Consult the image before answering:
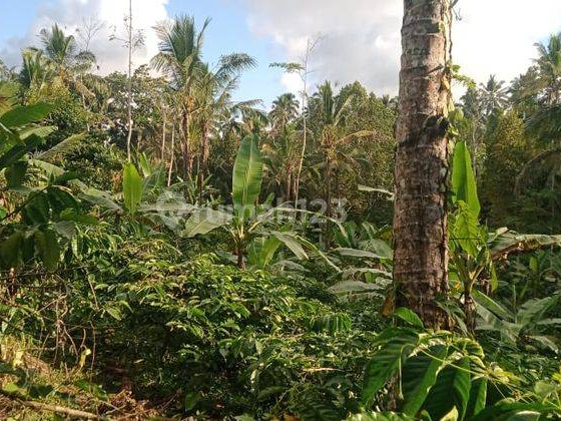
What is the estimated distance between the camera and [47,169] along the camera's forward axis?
5306 millimetres

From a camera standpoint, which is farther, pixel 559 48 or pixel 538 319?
pixel 559 48

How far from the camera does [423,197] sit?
2.46m

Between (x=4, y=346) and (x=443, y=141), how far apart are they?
2562mm

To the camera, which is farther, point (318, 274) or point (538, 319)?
point (318, 274)

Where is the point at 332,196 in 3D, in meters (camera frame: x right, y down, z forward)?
(2.31, -0.61, 22.20)

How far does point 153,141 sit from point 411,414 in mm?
31341

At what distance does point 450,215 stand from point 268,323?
140cm

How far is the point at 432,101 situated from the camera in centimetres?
253

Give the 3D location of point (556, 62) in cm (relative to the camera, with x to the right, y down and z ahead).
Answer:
(1163, -625, 2132)

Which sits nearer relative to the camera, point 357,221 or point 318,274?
point 318,274

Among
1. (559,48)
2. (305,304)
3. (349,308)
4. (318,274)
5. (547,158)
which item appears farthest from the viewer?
(559,48)

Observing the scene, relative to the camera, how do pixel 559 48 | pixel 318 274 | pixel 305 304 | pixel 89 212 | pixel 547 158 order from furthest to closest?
pixel 559 48 > pixel 547 158 > pixel 318 274 > pixel 89 212 > pixel 305 304

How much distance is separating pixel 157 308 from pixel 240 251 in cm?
203

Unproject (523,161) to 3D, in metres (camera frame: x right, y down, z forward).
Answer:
(9.07, -1.82, 18.82)

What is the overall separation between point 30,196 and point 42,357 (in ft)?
6.23

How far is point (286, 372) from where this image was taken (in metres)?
2.36

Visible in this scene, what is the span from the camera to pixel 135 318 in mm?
3668

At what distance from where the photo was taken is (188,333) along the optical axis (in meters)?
3.20

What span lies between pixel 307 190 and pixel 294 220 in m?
20.5

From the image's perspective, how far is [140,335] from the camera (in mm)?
3617

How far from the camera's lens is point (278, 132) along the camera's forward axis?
2909 cm

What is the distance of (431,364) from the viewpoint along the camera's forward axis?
1191 mm
